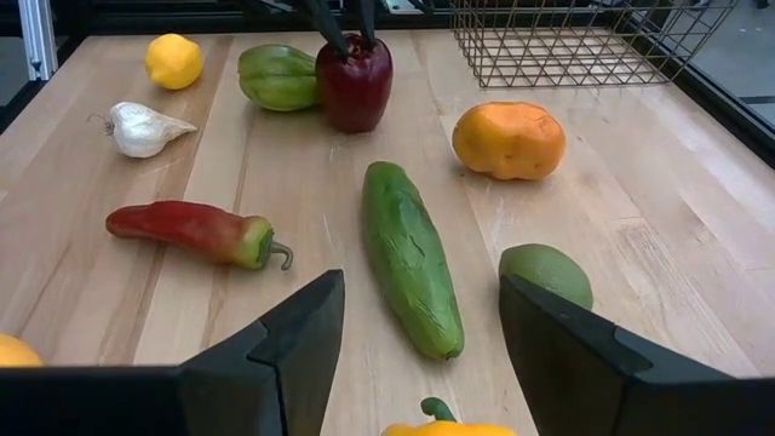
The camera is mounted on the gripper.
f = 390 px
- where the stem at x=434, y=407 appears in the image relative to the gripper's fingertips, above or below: Below.
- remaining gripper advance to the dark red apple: 25.3 centimeters.
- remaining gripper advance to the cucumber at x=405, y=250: 12.7 centimeters.
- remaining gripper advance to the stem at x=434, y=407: 4.6 centimeters.
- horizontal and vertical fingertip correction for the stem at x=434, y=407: Right by 1.0 centimeters / down by 9.1 centimeters.
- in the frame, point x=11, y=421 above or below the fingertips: Below.
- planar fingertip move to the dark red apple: Left by 4.2 centimeters / up by 5.3 centimeters.
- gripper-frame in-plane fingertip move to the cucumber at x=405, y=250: Left by 0.2 centimeters / down by 4.7 centimeters.
